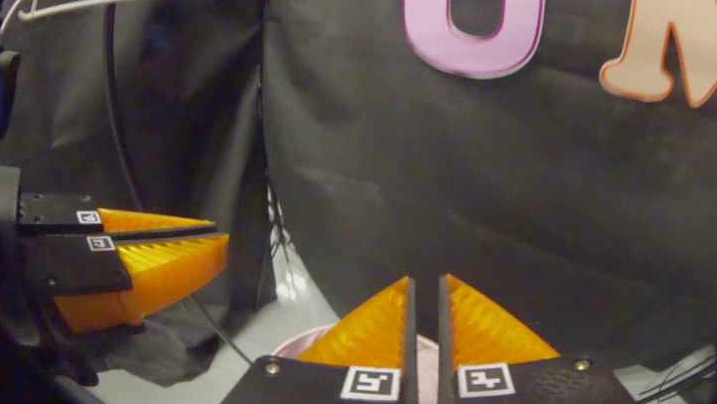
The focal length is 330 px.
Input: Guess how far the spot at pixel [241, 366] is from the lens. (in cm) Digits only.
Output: 96.3
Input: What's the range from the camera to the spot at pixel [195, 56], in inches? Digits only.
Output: 22.7
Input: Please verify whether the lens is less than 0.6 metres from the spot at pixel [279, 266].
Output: No.
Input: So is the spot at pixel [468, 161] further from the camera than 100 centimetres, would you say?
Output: No.
